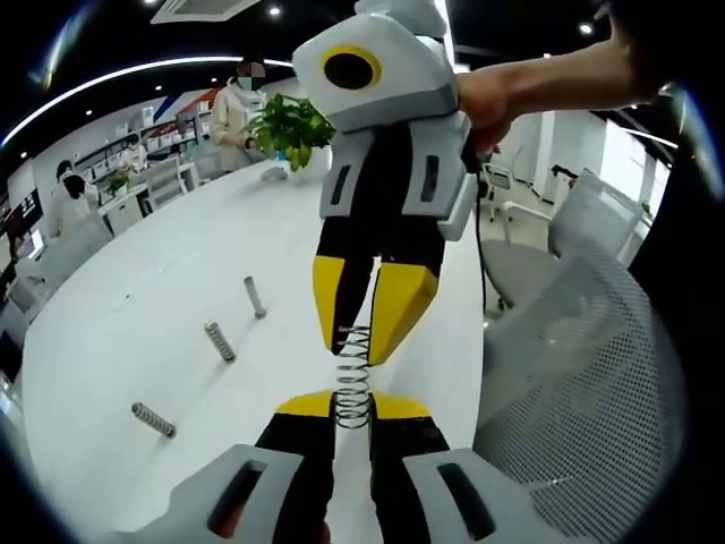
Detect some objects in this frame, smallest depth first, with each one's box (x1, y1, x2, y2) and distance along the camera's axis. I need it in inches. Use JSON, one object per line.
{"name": "metal bolt", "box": [245, 277, 266, 320], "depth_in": 10.0}
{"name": "green potted plant", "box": [248, 94, 335, 172], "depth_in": 23.5}
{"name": "gray mesh chair", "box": [191, 143, 227, 185], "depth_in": 67.5}

